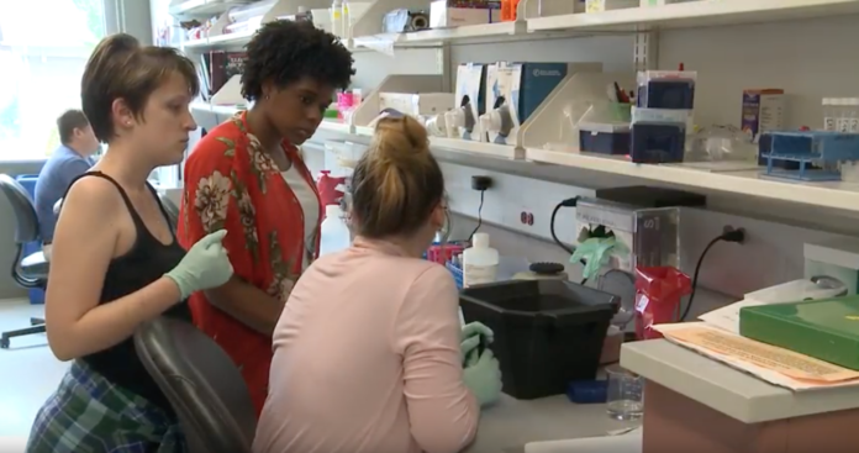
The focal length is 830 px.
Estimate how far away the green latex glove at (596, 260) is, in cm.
182.3
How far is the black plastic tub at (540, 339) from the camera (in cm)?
155.0
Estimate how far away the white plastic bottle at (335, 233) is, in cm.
291.8
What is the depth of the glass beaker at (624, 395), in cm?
152.0
